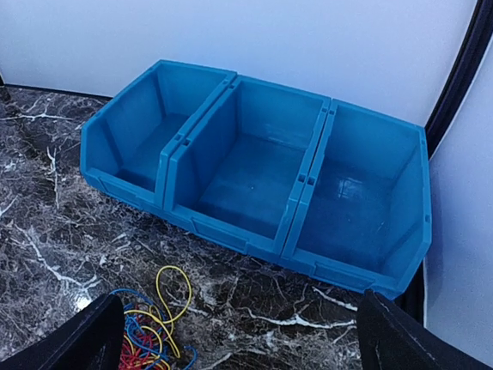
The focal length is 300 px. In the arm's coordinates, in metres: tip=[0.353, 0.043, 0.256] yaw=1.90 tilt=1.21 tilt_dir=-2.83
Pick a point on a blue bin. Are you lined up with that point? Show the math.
Blue bin: at (359, 237)
Spot straight below the gripper: (233, 367)
Offset right in the picture ≈ 0.178 m
Offset up in the picture ≈ 0.164 m
Picture right, in the arm's axes = (cos(yaw), sin(yaw)) = (cos(1.90), sin(1.90)) = (-0.323, 0.946)
Picture up, in the arm's axes = (-sin(yaw), cos(yaw)) = (-0.946, -0.323)
Move = offset right × picture right + offset up × picture up = 0.178 × (-0.323, 0.946) + 0.164 × (-0.946, -0.323) = (-0.213, 0.115) m
New position = tip + move = (0.353, 0.043) + (-0.213, 0.115) = (0.140, 0.158) m
Length of the move = √((-0.213)² + 0.115²) = 0.242 m
Lined up (within 0.02 m)? 0.242 ≥ 0.02, so no
